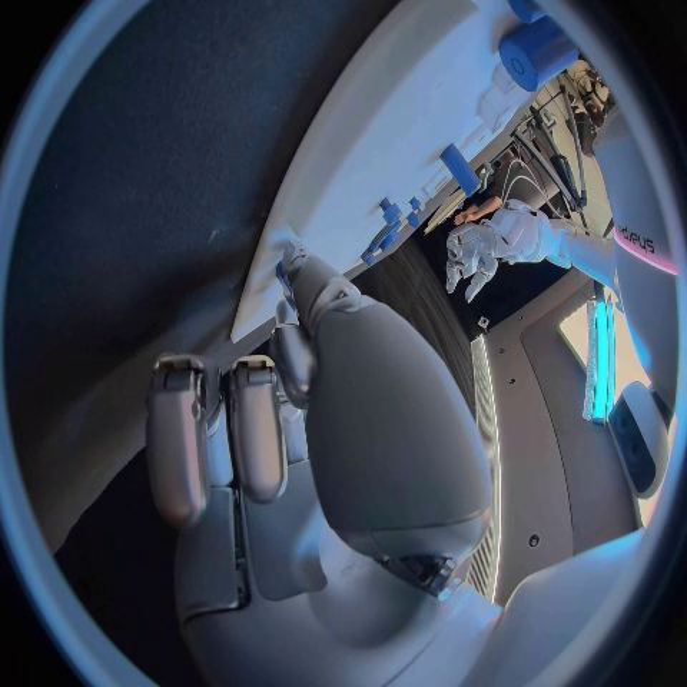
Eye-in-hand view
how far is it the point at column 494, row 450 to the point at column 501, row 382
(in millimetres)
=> 817 millimetres
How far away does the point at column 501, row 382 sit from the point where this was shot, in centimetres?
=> 177.4 centimetres
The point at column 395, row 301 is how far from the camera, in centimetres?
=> 116.0 centimetres
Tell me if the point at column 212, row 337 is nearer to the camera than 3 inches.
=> No
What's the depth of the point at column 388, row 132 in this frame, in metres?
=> 0.063 metres
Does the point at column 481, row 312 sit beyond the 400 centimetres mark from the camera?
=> No
